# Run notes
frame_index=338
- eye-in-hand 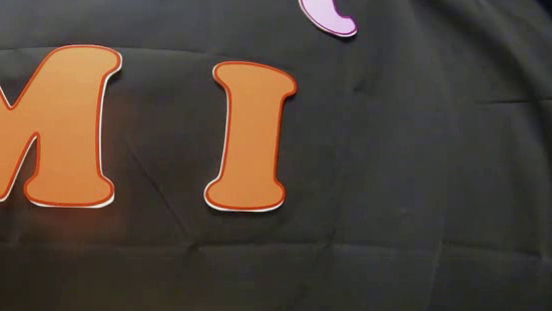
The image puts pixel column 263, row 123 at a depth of 0.549 metres.
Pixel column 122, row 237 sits 0.440 metres from the camera.
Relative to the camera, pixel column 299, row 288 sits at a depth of 0.601 metres.
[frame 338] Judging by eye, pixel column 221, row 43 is 0.529 metres from the camera.
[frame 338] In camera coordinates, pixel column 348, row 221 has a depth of 0.642 metres.
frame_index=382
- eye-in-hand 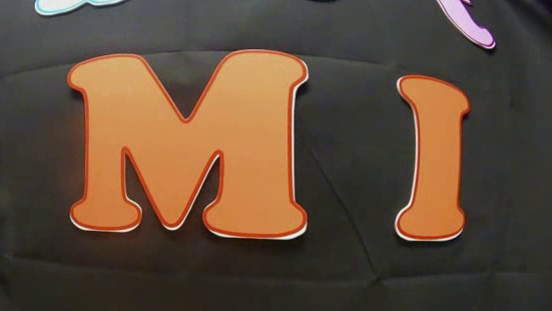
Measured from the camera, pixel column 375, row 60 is 0.478 metres away.
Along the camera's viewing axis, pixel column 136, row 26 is 0.447 metres out.
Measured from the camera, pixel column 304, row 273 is 0.440 metres away.
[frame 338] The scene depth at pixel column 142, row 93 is 0.459 metres.
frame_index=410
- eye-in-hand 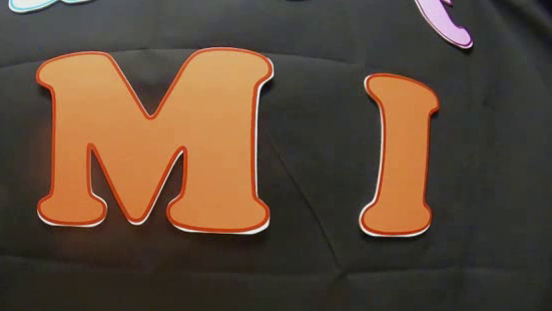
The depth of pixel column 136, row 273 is 0.405 metres.
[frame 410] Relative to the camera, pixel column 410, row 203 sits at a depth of 0.495 metres.
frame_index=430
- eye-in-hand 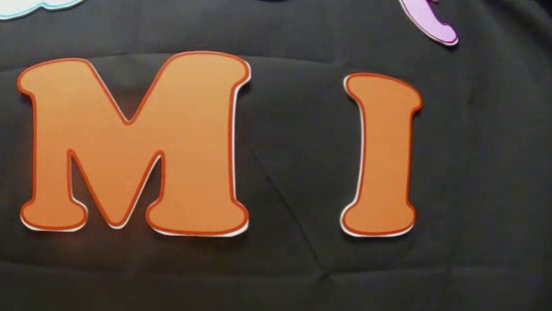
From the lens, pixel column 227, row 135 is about 0.436 metres away.
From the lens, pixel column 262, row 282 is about 0.448 metres away.
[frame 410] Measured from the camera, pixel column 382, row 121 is 0.488 metres away.
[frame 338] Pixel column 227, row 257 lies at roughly 0.526 metres from the camera.
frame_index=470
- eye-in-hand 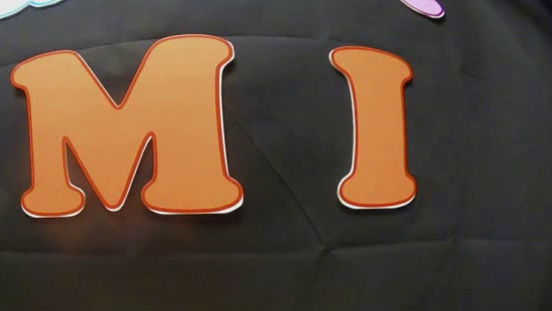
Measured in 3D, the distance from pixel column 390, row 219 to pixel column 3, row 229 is 0.653 metres.
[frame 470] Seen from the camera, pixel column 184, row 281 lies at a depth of 0.435 metres.
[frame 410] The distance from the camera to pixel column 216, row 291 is 0.431 metres.
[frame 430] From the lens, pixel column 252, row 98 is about 0.453 metres away.
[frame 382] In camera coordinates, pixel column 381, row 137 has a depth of 0.464 metres.
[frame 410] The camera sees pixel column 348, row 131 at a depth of 0.477 metres.
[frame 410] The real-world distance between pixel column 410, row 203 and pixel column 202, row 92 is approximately 0.370 metres.
